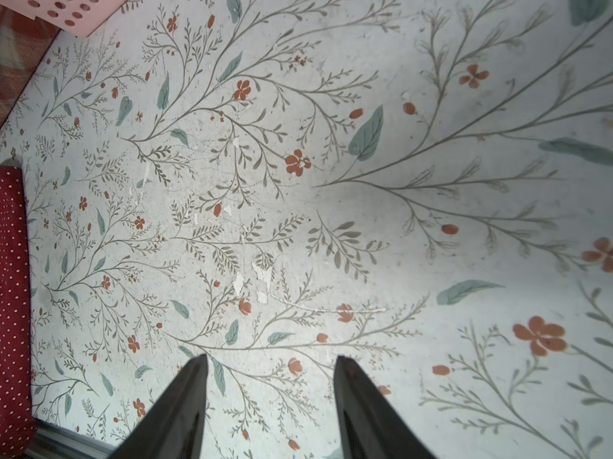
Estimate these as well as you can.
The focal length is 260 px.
wrist frame vert delta from the gripper axis to the pink basket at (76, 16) = up by 0.15 metres
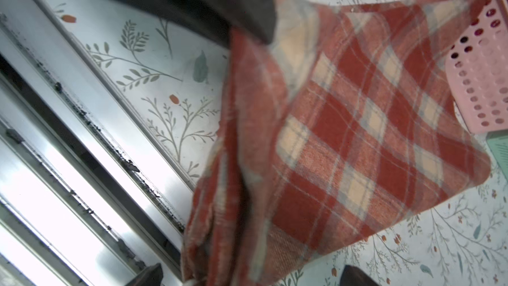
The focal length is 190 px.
wrist frame vert delta from the gripper axis to the pink basket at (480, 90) = up by 0.06 metres
